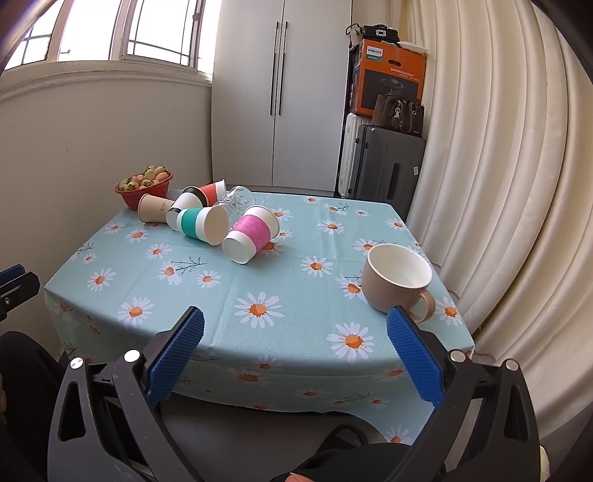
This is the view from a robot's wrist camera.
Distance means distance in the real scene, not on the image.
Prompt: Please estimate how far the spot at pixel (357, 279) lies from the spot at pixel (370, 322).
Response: Around 9.1 centimeters.

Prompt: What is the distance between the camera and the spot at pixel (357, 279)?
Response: Around 37.0 centimeters.

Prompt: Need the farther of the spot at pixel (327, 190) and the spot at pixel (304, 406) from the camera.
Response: The spot at pixel (327, 190).

